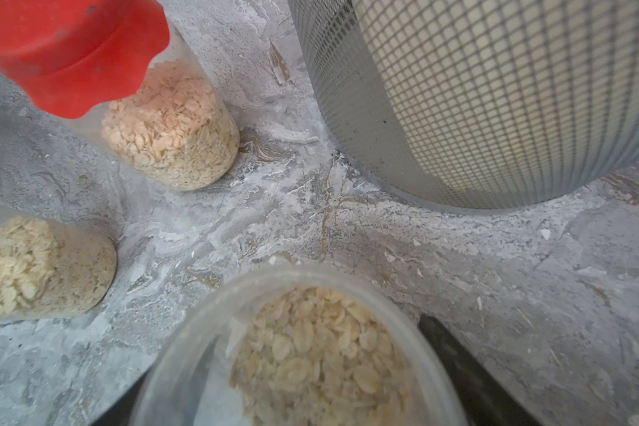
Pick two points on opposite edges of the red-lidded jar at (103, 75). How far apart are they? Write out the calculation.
Actual span ≈ 6.6 cm
Endpoints: (65, 123), (160, 5)
Apparent span = sqrt((160 - 65)^2 + (123 - 5)^2) = 151 px
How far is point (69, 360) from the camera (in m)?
0.182
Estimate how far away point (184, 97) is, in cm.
14.8
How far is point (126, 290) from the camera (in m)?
0.194
